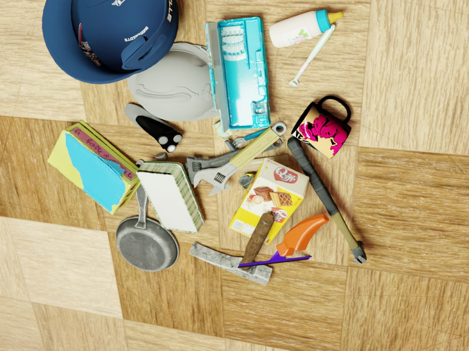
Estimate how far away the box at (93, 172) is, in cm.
124.9
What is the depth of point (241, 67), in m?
0.955
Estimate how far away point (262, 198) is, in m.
1.111
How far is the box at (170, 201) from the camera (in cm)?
122.7
